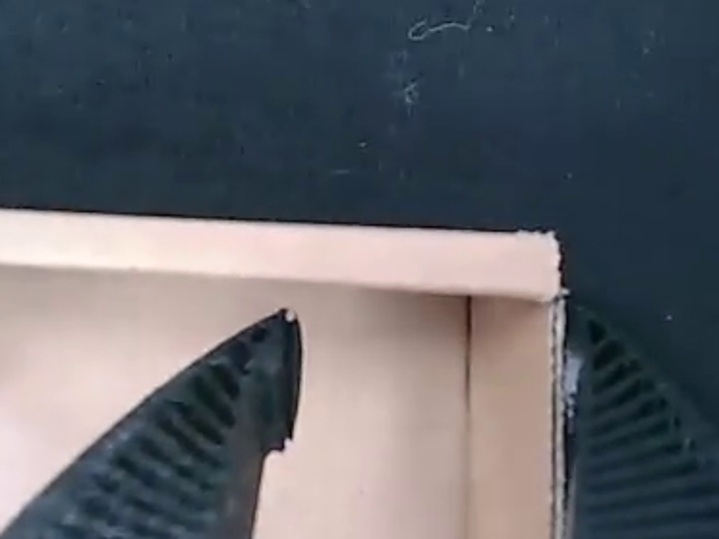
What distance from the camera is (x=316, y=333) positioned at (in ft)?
0.54

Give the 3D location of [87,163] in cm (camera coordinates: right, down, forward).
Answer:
(-5.0, -2.0, 16.1)

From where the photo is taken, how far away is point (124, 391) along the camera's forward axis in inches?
6.38

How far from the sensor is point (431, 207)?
0.536 feet

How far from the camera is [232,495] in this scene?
10.2 centimetres

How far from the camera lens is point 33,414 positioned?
0.16 m

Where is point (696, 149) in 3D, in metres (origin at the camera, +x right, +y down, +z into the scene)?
(0.065, -0.023, 0.167)

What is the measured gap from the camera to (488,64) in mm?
164

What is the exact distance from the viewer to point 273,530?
0.541 ft

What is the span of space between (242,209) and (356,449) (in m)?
0.05

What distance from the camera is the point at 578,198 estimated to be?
0.17m

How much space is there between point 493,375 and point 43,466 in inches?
3.26

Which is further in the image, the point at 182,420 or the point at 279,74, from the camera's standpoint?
the point at 279,74

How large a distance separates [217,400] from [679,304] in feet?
0.32

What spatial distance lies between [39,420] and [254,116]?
0.07 m

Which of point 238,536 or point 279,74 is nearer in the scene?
point 238,536

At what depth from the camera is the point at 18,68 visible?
0.16 m

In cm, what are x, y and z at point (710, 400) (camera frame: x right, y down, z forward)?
(6.7, 2.5, 16.8)

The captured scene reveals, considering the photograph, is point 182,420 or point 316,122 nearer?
point 182,420

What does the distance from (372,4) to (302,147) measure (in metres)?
0.03

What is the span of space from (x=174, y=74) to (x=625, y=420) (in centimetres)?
10.1
